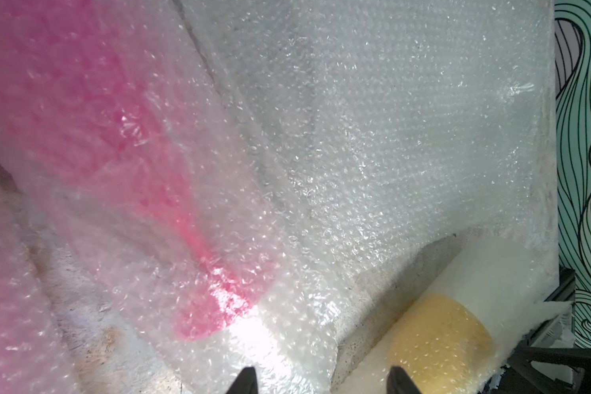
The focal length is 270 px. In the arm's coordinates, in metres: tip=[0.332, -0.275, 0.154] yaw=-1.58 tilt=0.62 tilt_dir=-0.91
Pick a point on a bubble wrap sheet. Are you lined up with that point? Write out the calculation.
Bubble wrap sheet: at (391, 82)
Spot straight below the gripper: (239, 275)
Gap right in the picture ~ 0.151 m
Gap up in the picture ~ 0.162 m
Picture right, in the arm's axes = (cos(yaw), sin(yaw)) = (cos(-1.58), sin(-1.58)) = (-0.009, -1.000)
Picture up, in the arm's axes = (-sin(yaw), cos(yaw)) = (1.000, -0.009)
Move = gap right * picture right + gap up * picture up = 0.151 * (-0.009, -1.000) + 0.162 * (1.000, -0.009) = (0.161, -0.152) m
Goal = tip + move = (0.332, -0.275) + (0.161, -0.152) = (0.493, -0.427) m
Distance to move = sqrt(0.161**2 + (-0.152)**2) = 0.221 m
Lined up (within 0.02 m)? 0.221 >= 0.02, so no
